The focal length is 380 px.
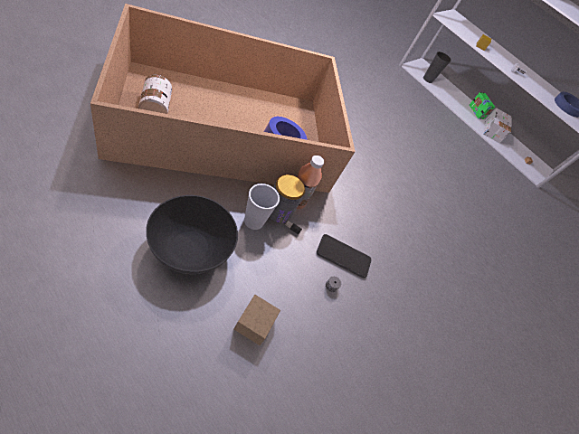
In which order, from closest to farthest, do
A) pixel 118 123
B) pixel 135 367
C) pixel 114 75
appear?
pixel 135 367, pixel 118 123, pixel 114 75

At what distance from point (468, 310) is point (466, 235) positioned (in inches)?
10.11

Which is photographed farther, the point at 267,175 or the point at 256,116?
the point at 256,116

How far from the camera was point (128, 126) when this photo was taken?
32.53 inches

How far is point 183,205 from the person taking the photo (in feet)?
2.80

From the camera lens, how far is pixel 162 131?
0.84 meters

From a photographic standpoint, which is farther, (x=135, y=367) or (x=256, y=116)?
(x=256, y=116)

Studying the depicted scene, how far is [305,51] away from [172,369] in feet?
3.06

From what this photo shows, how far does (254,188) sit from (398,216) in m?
0.47

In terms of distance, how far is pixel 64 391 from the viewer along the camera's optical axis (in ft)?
2.07

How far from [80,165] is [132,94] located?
28.2cm

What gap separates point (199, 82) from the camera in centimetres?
116.2

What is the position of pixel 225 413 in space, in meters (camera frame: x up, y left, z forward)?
(-0.357, 0.116, 0.685)

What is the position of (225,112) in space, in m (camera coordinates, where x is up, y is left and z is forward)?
(0.311, 0.190, 1.123)

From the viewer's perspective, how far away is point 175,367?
2.304ft

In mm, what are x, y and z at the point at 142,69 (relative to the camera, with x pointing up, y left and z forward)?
(439, 437, 1119)

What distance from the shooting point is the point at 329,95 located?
113.2 centimetres

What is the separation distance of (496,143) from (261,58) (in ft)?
3.23

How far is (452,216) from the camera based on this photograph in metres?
1.18

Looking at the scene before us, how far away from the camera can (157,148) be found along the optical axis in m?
0.89

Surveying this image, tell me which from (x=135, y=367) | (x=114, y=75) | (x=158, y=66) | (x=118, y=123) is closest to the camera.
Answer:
(x=135, y=367)

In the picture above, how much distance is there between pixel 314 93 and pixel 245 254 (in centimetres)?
65.4

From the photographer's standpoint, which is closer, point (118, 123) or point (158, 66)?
point (118, 123)
